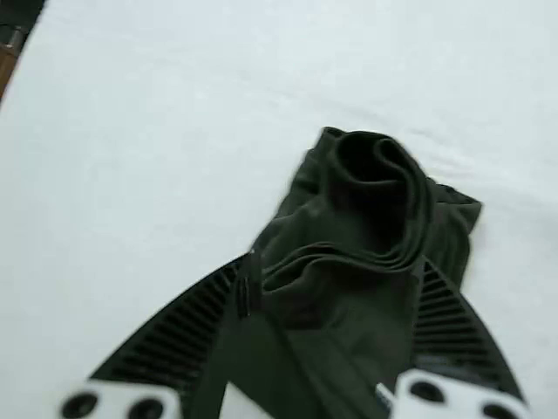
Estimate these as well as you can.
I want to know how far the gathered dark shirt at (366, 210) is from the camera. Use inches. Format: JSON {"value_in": 8.6}
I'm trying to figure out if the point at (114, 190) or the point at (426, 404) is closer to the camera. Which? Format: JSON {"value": "point at (426, 404)"}
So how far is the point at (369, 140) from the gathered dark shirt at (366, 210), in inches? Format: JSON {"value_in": 1.5}
